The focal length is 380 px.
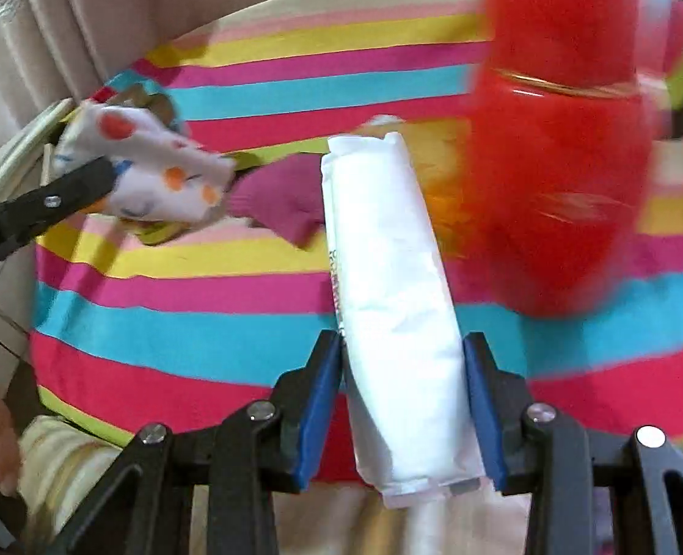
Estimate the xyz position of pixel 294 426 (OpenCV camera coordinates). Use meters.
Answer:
(-0.011, 0.033, 0.078)

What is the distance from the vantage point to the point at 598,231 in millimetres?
170

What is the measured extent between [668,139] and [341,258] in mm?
427

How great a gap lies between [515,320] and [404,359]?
0.182 m

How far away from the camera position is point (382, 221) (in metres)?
0.121

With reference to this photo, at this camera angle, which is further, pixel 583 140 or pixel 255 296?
pixel 255 296

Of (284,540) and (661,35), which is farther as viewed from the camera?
(661,35)

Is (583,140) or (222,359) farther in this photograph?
(222,359)

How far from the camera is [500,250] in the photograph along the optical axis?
21.5cm

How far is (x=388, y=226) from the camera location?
12.0 cm

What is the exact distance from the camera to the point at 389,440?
0.306ft

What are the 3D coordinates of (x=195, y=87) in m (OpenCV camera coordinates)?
(-0.266, -0.318, 0.557)

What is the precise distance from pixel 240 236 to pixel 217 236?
0.112ft

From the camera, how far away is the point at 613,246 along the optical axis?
182 mm

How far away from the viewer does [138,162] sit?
15.4 centimetres

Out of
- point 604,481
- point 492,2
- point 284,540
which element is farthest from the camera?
point 284,540

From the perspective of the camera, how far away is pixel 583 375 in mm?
209

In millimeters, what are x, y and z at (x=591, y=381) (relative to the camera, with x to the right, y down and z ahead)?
(163, 74, 205)

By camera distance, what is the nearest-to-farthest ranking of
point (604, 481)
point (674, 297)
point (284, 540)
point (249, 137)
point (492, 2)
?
1. point (604, 481)
2. point (492, 2)
3. point (284, 540)
4. point (674, 297)
5. point (249, 137)

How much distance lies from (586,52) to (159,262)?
0.445m

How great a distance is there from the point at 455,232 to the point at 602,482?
219 millimetres

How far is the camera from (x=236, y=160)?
1.624 ft

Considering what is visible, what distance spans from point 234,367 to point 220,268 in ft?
0.377
